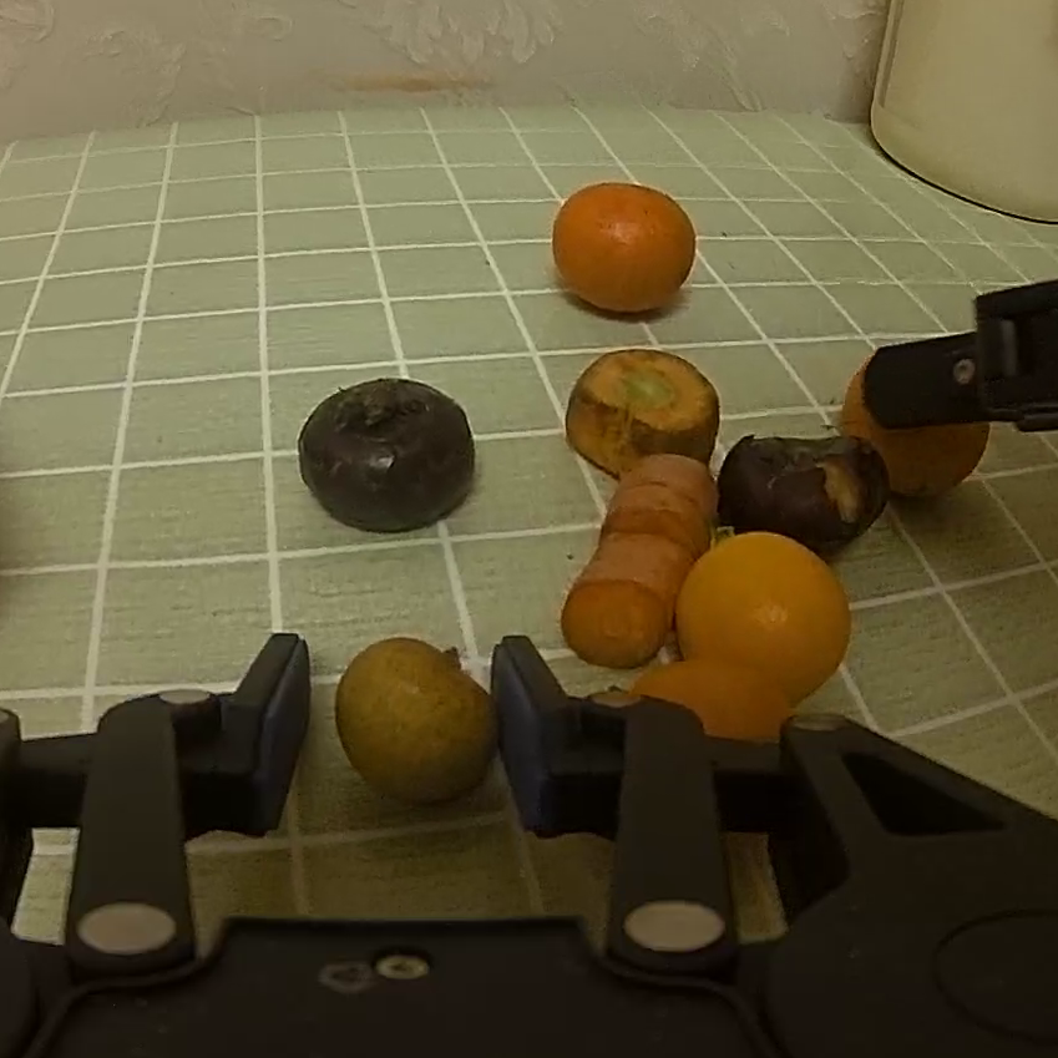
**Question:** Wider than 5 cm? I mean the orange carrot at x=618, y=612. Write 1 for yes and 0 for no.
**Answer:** 0

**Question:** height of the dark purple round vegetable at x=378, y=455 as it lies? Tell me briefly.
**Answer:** Its top is 2.2 cm up.

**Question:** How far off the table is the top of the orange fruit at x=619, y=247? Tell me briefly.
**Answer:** It reaches 3.5 cm.

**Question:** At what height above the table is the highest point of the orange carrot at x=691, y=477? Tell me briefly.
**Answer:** Its top is 2.1 cm up.

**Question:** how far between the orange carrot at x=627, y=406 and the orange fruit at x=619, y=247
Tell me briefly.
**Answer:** About 7.3 cm.

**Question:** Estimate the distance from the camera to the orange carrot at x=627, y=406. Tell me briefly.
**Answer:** About 20.6 cm from the camera.

